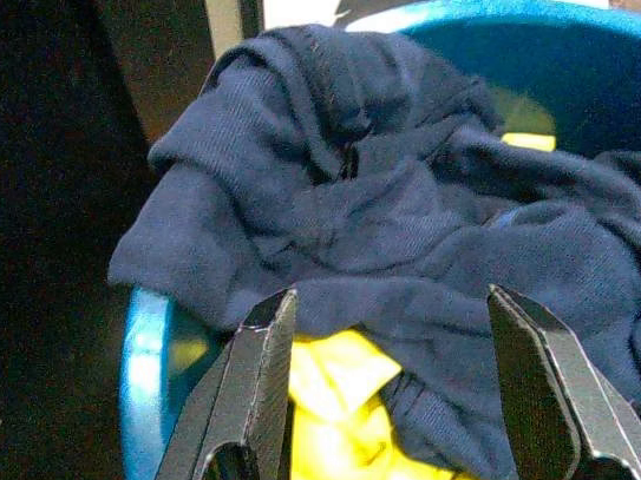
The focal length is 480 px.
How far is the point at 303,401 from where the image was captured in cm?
17.9

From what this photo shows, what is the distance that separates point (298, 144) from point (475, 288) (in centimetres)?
8.7

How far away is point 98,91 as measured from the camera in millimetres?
186

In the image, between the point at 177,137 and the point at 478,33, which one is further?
the point at 478,33

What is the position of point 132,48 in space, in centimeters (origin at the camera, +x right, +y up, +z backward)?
(-7.8, 7.9, -20.2)

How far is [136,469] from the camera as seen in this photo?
12.0 cm

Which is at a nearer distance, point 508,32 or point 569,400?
point 569,400

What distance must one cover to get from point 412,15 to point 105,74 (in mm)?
133

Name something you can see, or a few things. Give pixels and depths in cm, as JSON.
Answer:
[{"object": "navy cloth", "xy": [424, 235], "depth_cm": 19.3}, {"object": "yellow cloth", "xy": [341, 400], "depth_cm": 18.0}]

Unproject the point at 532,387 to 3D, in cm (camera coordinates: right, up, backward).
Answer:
(3.6, -2.5, -8.1)

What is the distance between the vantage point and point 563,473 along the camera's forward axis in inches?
2.67

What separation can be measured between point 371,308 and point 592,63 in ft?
0.578

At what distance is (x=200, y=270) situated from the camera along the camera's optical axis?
0.140m

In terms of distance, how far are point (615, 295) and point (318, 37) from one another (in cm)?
13.8

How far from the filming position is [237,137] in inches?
6.05

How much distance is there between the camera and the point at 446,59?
234mm

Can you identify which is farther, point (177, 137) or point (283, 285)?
point (283, 285)

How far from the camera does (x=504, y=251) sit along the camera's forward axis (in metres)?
0.183
